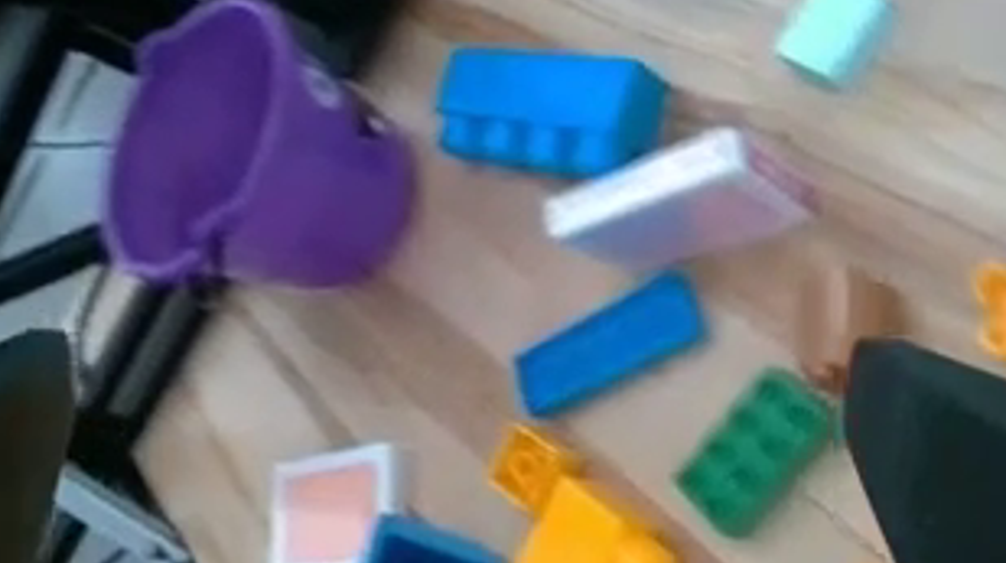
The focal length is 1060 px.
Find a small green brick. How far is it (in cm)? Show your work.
Location: (773, 434)
Edge pixels: (705, 515), (809, 390)
Apparent span = √((809 − 705)² + (515 − 390)²) = 163 px
Real span ≈ 6.5 cm
Distance from the camera = focal length × real span / apparent span = 1060 × 6.5 / 163 = 42.3 cm
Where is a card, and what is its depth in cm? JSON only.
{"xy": [340, 486], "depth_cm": 58.3}
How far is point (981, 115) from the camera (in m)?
0.415
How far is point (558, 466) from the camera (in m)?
0.477
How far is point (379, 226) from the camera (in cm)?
61.4
